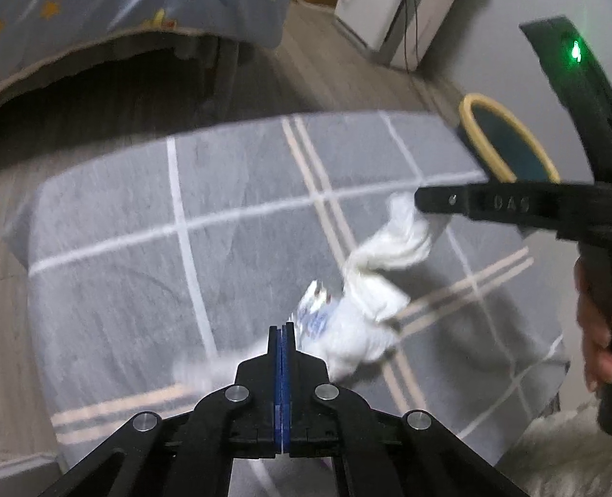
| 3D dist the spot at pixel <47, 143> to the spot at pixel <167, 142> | 0.526 metres |
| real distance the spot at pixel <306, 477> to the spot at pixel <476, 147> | 0.419 metres |
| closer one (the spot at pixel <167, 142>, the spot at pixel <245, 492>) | The spot at pixel <245, 492> |
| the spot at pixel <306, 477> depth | 0.155 metres |
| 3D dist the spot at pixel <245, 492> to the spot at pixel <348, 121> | 0.363 metres |
